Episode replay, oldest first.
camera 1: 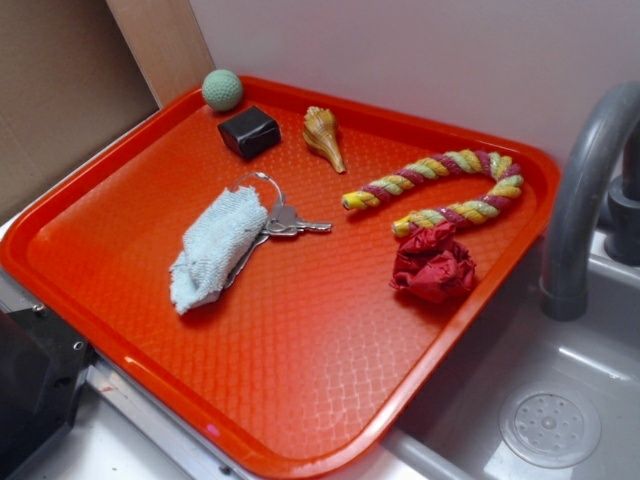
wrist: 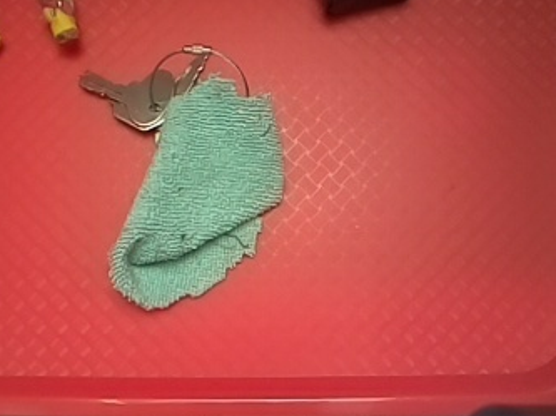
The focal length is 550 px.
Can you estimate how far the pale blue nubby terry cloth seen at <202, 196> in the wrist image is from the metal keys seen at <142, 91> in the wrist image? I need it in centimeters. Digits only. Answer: 6.9
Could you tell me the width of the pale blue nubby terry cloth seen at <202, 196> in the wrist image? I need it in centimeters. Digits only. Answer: 6.6
